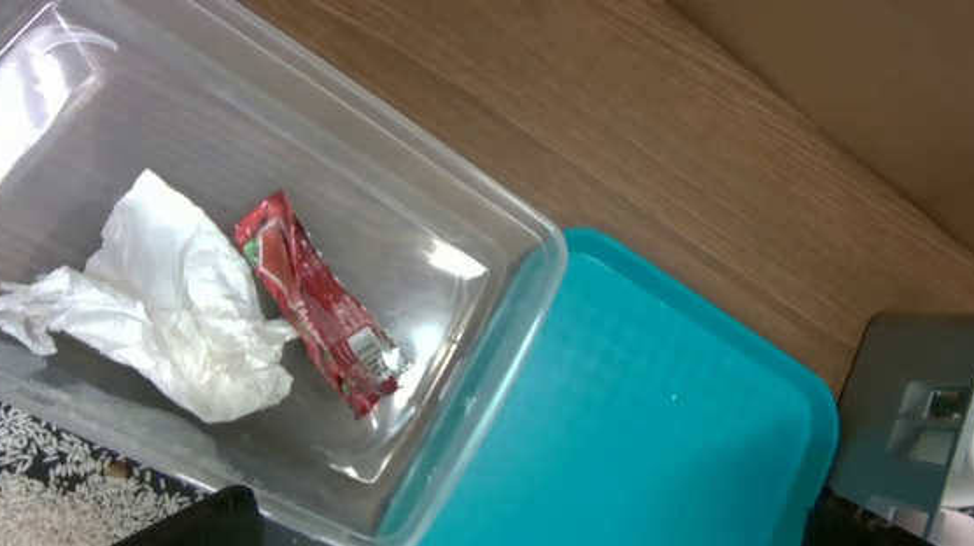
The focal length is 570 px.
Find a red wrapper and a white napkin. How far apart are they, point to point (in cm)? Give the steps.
Red wrapper: at (356, 357), depth ≈ 32.0 cm
White napkin: at (158, 305), depth ≈ 28.6 cm
Gap in the image plane ≈ 9.5 cm
Depth gap = 32.0 - 28.6 = 3.4 cm
Total distance = √(gap in the image plane² + depth gap²) = √(9.5² + 3.4²) = 10.1 cm
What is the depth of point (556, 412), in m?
0.397
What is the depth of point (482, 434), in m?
0.276
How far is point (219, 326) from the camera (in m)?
0.297
